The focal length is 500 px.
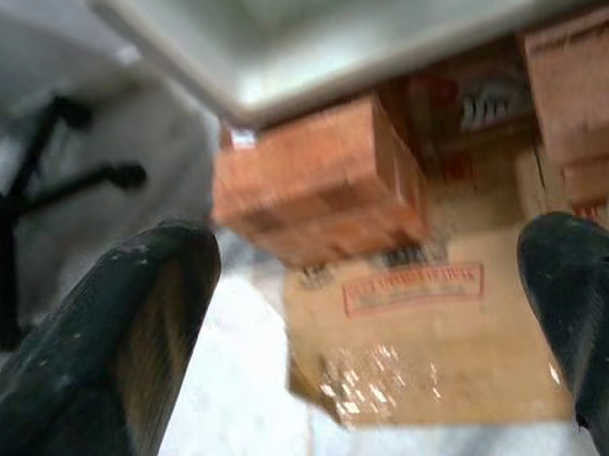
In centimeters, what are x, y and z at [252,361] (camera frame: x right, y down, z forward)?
(-7.2, 18.8, 71.4)

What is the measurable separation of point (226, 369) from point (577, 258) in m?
0.701

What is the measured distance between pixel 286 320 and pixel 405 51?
40.4cm

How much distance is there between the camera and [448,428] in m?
0.552

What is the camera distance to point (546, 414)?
1.659 ft

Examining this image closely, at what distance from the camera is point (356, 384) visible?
0.625 metres

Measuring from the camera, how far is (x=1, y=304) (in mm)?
998

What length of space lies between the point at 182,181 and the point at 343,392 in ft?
1.634

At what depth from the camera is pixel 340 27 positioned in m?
0.507

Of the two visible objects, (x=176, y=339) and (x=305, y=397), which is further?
(x=305, y=397)

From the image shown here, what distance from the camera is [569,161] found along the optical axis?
437mm

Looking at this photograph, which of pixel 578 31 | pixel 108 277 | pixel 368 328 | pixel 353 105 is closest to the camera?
pixel 108 277

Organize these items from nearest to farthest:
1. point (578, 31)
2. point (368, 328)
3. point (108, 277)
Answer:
point (108, 277)
point (578, 31)
point (368, 328)

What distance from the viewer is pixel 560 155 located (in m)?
0.430

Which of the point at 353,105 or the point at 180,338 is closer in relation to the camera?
the point at 180,338

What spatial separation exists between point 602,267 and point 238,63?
513 millimetres

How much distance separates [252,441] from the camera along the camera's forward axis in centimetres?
66.8

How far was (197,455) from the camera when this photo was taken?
0.703 meters

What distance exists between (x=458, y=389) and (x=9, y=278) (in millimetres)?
888

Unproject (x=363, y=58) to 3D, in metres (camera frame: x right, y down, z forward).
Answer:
(0.058, -0.165, 0.480)

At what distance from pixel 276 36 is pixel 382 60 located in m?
0.139

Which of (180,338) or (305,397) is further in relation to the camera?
(305,397)

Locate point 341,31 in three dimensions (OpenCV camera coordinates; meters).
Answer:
(0.038, -0.201, 0.504)
